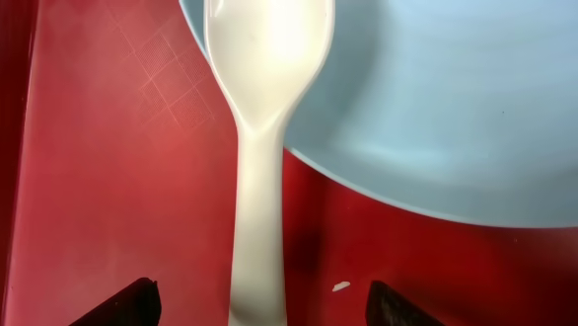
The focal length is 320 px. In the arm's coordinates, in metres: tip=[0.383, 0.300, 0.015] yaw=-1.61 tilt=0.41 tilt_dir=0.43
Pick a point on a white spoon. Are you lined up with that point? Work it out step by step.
White spoon: at (262, 148)
Where the gripper would land: (258, 294)
Offset right in the image ≈ 0.000 m
Offset up in the image ≈ 0.042 m
Image right, in the arm's axes = (cos(yaw), sin(yaw)) = (cos(-1.61), sin(-1.61)) = (-0.039, -0.999)
Image up, in the arm's axes = (-sin(yaw), cos(yaw)) = (0.999, -0.039)
Move = offset right × image right + offset up × image up = 0.000 × (-0.039, -0.999) + 0.042 × (0.999, -0.039) = (0.042, -0.002) m
Goal = tip + move = (0.383, 0.300) + (0.042, -0.002) = (0.425, 0.298) m
Length of the move = √(0.042² + (-0.002)²) = 0.042 m
Lined up (within 0.02 m)? 0.042 ≥ 0.02, so no
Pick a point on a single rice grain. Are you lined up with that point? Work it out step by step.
Single rice grain: at (340, 286)
Where the gripper would land: (258, 294)
Offset right in the image ≈ 0.024 m
Offset up in the image ≈ -0.005 m (measured in the arm's xy plane; from this camera angle, the point appears above the landing spot)
Image right, in the arm's axes = (cos(yaw), sin(yaw)) = (cos(-1.61), sin(-1.61)) = (-0.039, -0.999)
Image up, in the arm's axes = (-sin(yaw), cos(yaw)) = (0.999, -0.039)
Move = offset right × image right + offset up × image up = 0.024 × (-0.039, -0.999) + (-0.005) × (0.999, -0.039) = (-0.006, -0.024) m
Goal = tip + move = (0.383, 0.300) + (-0.006, -0.024) = (0.377, 0.276) m
Length of the move = √((-0.006)² + (-0.024)²) = 0.025 m
Lined up (within 0.02 m)? 0.025 ≥ 0.02, so no
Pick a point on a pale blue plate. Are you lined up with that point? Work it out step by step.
Pale blue plate: at (440, 99)
Where the gripper would land: (258, 294)
Offset right in the image ≈ 0.053 m
Offset up in the image ≈ 0.059 m
Image right, in the arm's axes = (cos(yaw), sin(yaw)) = (cos(-1.61), sin(-1.61)) = (-0.039, -0.999)
Image up, in the arm's axes = (-sin(yaw), cos(yaw)) = (0.999, -0.039)
Move = offset right × image right + offset up × image up = 0.053 × (-0.039, -0.999) + 0.059 × (0.999, -0.039) = (0.057, -0.055) m
Goal = tip + move = (0.383, 0.300) + (0.057, -0.055) = (0.440, 0.245) m
Length of the move = √(0.057² + (-0.055)²) = 0.079 m
Lined up (within 0.02 m)? 0.079 ≥ 0.02, so no
